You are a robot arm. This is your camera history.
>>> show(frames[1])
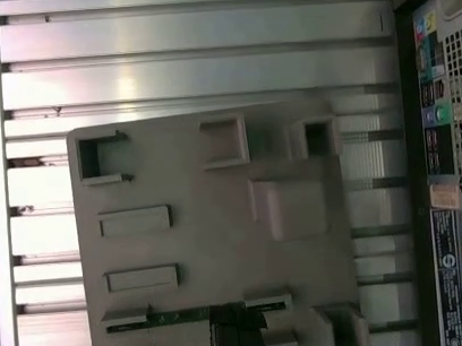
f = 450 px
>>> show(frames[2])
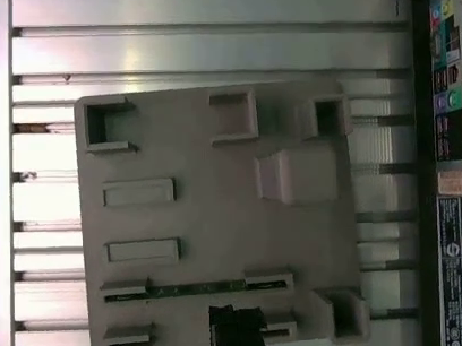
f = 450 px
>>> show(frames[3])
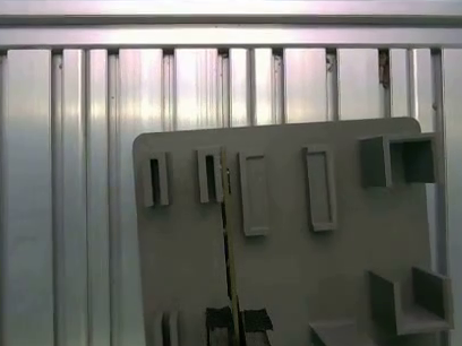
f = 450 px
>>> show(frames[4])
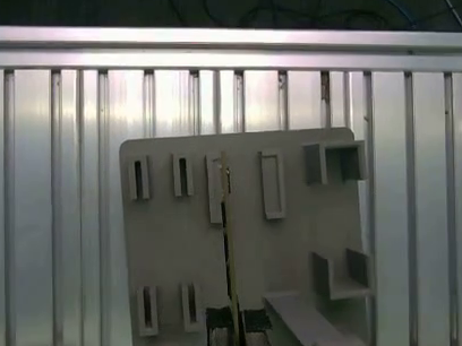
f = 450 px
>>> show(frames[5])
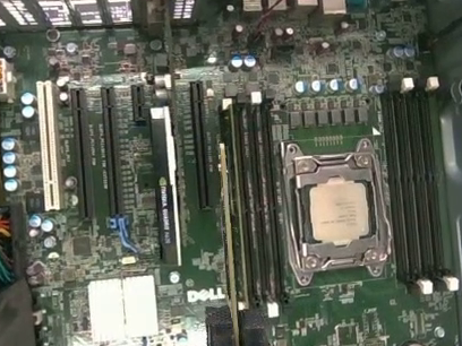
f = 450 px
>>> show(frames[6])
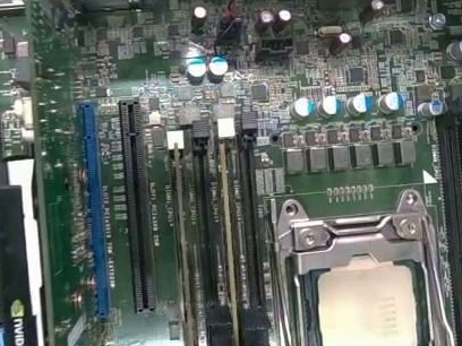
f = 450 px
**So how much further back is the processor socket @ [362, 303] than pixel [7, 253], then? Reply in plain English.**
Close to 7.7 cm.

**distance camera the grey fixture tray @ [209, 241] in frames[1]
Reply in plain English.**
Estimated at 35.9 cm.

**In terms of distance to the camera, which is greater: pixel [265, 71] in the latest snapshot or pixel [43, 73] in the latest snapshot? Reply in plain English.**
My answer is pixel [265, 71] in the latest snapshot.

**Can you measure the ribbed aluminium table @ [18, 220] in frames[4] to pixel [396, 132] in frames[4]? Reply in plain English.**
It's about 34.4 cm.

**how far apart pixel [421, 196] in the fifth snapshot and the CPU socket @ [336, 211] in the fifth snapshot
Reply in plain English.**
Looks like 7.0 cm.

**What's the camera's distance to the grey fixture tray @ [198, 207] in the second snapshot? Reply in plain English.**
35.4 cm from the camera.

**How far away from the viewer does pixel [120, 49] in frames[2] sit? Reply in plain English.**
35.8 cm, roughly.

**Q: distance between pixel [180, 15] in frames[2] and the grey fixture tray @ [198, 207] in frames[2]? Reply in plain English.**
Looks like 15.8 cm.

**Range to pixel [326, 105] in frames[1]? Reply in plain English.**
37.0 cm from the camera.

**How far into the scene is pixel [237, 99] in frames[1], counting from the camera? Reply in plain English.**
36.9 cm.

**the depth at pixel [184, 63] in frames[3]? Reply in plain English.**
The depth is 32.0 cm.

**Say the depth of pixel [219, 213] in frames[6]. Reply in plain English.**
Approximately 19.3 cm.

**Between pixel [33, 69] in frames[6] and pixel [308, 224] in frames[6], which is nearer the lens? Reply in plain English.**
The nearer one is pixel [33, 69] in frames[6].

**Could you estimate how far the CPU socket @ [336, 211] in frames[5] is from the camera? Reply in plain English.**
It's roughly 32.7 cm from the lens.

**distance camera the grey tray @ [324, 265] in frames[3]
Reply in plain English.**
That's 32.2 cm.

